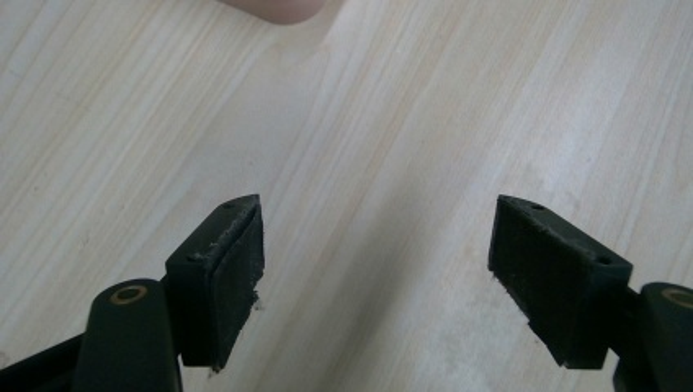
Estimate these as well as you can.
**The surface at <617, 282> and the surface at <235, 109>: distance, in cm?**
14.9cm.

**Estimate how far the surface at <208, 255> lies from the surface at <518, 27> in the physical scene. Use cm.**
17.1cm.

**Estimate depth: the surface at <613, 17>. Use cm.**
16.5cm.

